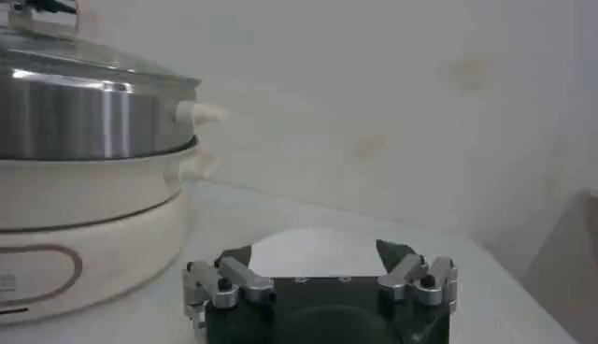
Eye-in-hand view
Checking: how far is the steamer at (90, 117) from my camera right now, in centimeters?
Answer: Roughly 22.9 cm from the viewpoint.
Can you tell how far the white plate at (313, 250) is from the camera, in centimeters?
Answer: Roughly 44.5 cm.
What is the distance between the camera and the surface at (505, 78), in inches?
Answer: Depth: 22.0 in.
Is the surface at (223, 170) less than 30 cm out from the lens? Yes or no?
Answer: No.
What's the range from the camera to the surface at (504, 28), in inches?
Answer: Roughly 21.3 in from the viewpoint.
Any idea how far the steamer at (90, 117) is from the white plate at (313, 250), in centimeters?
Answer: Somewhere around 31.9 cm.
